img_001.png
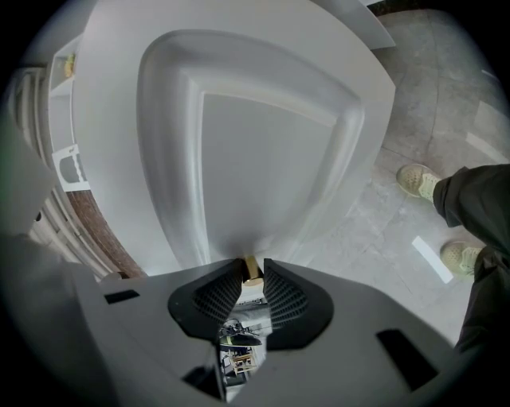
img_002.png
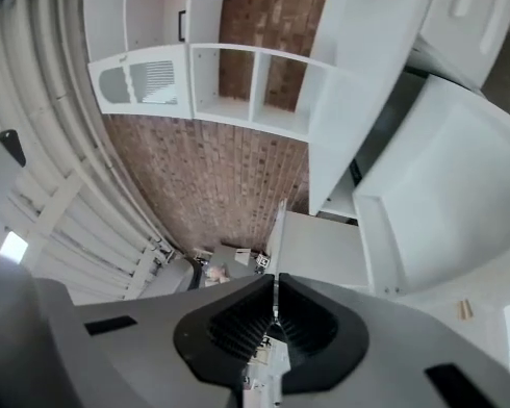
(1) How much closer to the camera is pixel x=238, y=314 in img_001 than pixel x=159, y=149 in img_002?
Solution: 277 mm
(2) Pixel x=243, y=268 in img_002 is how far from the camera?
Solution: Roughly 2114 mm
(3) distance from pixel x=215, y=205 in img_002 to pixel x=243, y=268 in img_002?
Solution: Roughly 986 mm
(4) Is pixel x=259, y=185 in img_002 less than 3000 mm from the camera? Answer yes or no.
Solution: Yes
